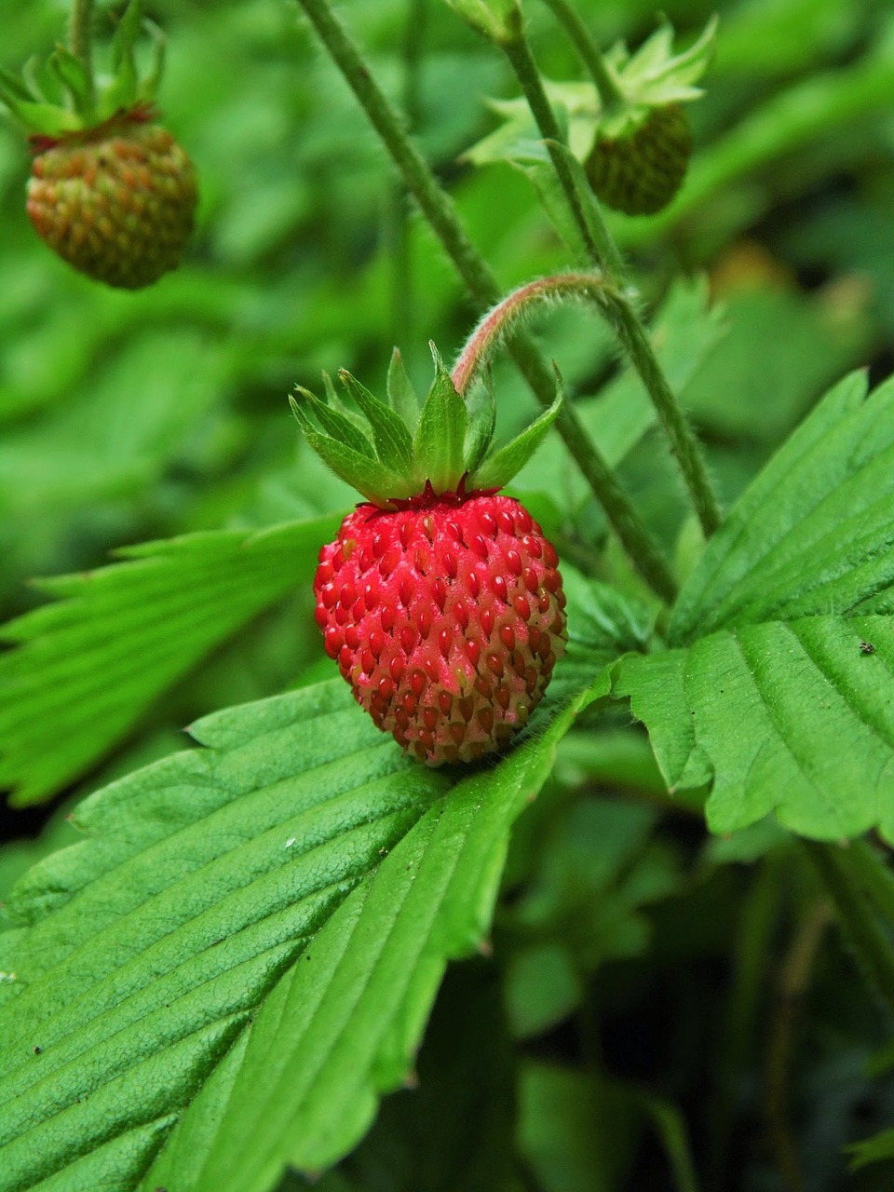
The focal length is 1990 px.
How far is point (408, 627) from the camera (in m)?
0.09
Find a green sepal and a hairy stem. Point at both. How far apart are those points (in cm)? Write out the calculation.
Green sepal: at (587, 107), depth: about 11.1 cm
Hairy stem: at (618, 302), depth: about 10.1 cm
Gap across the image: about 1.2 cm
Depth gap = 11.1 - 10.1 = 1.0 cm
Straight-line distance = sqrt(gap across the image^2 + depth gap^2) = sqrt(1.2^2 + 1.0^2) = 1.6 cm
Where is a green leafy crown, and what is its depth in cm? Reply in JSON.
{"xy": [413, 437], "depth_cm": 9.1}
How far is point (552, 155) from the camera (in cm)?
9.9
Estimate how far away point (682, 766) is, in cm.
9.0
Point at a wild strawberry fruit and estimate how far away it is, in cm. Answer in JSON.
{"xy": [437, 573], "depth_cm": 8.9}
